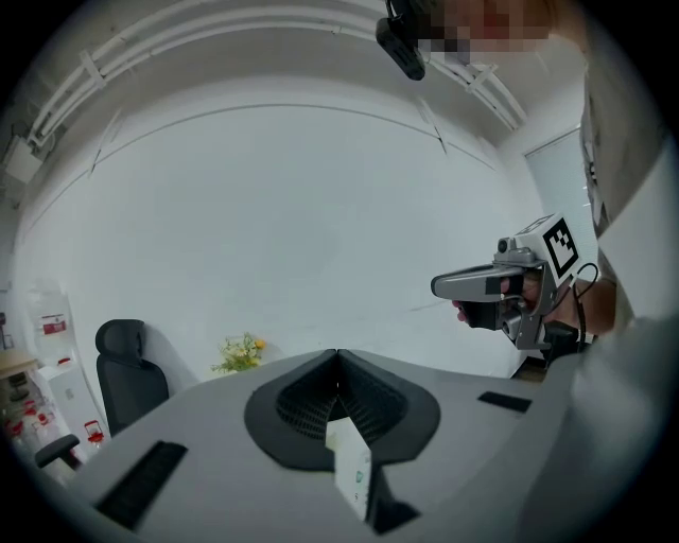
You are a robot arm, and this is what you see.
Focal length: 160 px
Is the spot at x=375, y=125 farther from the camera than the spot at x=266, y=169, or is it the other way around? Return JSON.
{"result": "spot at x=375, y=125"}
Give me the range from the camera to the spot at x=415, y=164. Answer in inches. Return JSON.
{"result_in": 28.1}
How far is the spot at x=344, y=188 from me, looking through this camera? Answer in inches. Return JSON.
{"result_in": 23.9}
Is the spot at x=353, y=243 less than 20 inches from the camera? Return JSON.
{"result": false}
How far is the spot at x=390, y=155 from where the picture was taken? Answer in inches. Return JSON.
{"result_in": 26.7}
From the camera, how far is the spot at x=343, y=336? Answer in inches. Return JSON.
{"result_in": 22.5}
Find the real distance, not the image one, between the spot at x=344, y=188 and the spot at x=390, y=155. Answer in inches. Return JSON.
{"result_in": 13.8}
Next, the distance between the spot at x=343, y=336 and the spot at x=353, y=243. Answer in inches. Return JSON.
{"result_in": 14.0}
